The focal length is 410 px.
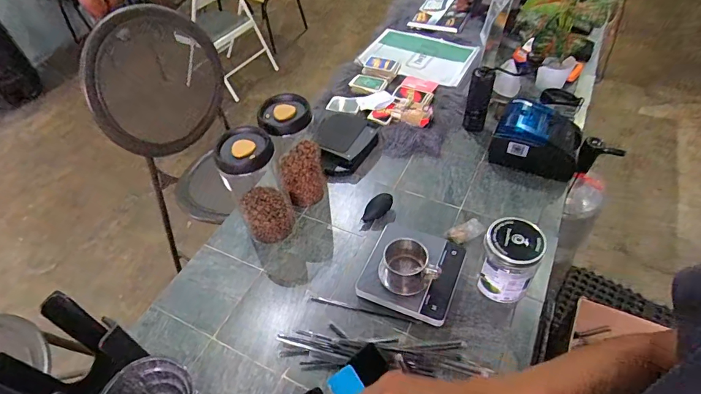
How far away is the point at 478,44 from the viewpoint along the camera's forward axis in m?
1.29

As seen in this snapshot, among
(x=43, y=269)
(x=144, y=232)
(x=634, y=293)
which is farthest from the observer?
(x=144, y=232)

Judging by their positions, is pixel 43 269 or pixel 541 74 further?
pixel 43 269

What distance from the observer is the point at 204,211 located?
115.7 cm

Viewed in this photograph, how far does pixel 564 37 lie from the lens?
0.94 metres

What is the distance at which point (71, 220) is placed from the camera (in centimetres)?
215.9

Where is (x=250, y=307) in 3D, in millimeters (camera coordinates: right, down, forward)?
(-183, 202, 746)

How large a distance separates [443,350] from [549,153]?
492 millimetres

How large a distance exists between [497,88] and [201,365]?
1.04 meters

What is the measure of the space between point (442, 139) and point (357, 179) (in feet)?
0.79

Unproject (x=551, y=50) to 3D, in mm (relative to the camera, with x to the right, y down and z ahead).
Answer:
(460, -337, 937)

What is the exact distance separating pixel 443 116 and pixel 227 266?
0.64 meters

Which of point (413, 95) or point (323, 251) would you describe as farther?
point (413, 95)

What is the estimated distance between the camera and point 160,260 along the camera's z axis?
1.78 meters

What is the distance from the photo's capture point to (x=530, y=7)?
923 millimetres

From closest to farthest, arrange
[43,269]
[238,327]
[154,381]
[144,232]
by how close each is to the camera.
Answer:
[154,381] < [238,327] < [43,269] < [144,232]

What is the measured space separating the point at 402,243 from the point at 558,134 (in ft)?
1.52

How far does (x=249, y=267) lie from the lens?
804 mm

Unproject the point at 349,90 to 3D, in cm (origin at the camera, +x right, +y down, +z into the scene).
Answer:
(-0.3, -29.5, 112.7)

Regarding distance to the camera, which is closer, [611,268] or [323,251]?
[323,251]

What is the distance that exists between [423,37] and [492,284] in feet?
3.06

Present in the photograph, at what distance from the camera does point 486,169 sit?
3.059 feet

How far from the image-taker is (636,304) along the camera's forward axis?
1.82 meters
